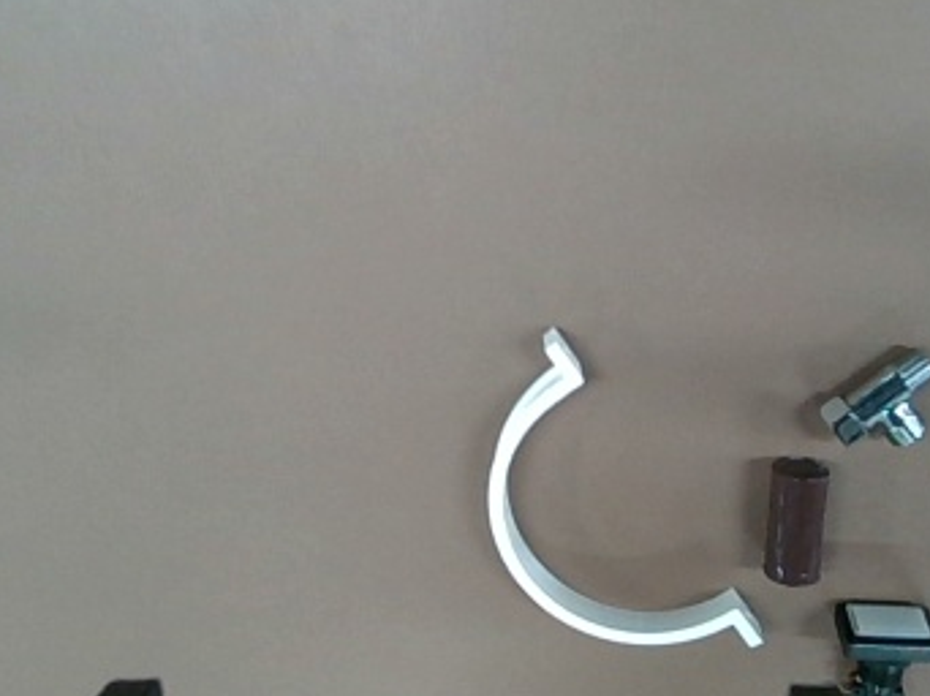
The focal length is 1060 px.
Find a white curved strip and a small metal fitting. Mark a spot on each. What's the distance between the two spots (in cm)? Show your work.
White curved strip: at (724, 613), depth: about 55.7 cm
Small metal fitting: at (874, 403), depth: about 52.3 cm
Difference in the image plane: about 13.2 cm
Depth difference = 55.7 - 52.3 = 3.4 cm
Total distance = sqrt(difference in the image plane^2 + depth difference^2) = sqrt(13.2^2 + 3.4^2) = 13.6 cm
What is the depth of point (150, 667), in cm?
61.3
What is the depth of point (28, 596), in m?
0.605
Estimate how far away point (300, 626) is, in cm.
59.9
